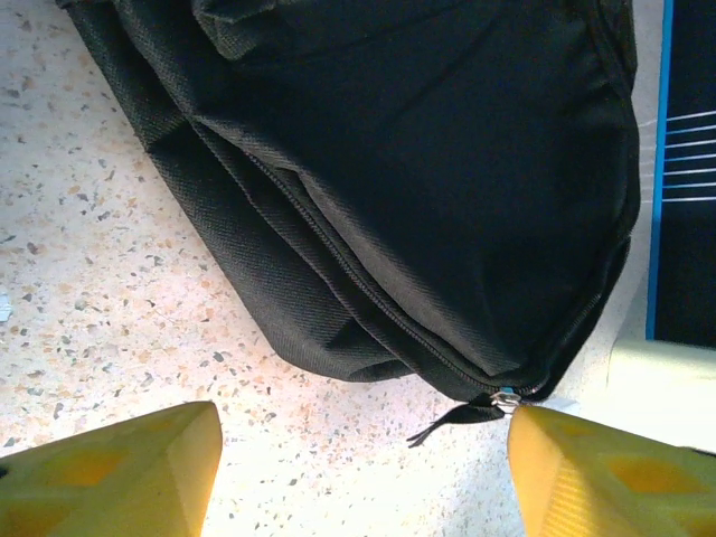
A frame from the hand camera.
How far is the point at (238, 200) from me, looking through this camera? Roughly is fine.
15 centimeters.
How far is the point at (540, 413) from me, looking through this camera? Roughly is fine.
8 centimeters.
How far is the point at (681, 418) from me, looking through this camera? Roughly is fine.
42 centimeters.
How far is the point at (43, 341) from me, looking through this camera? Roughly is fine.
13 centimeters.
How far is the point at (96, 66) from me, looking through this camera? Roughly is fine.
14 centimeters.
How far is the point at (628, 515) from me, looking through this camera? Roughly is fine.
5 centimeters.
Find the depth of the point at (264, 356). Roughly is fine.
19 centimeters.
